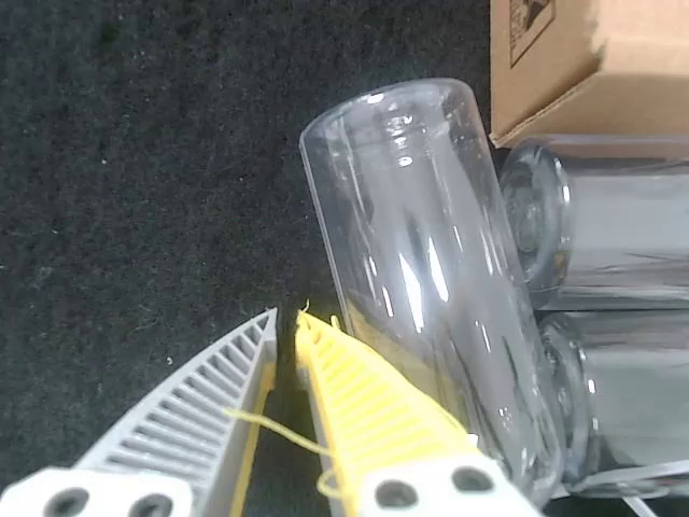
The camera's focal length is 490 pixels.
How far off is the point at 97,325 from whoever took this picture? Answer in centimetres.
The camera is 13 centimeters from the point at 97,325.

Need depth of the point at 548,41 from the camera. Answer in centimetres.
That's 11 centimeters.

I'm wondering how far the point at 215,124 is from the point at 548,41. Answer in centimetres.
Approximately 9 centimeters.

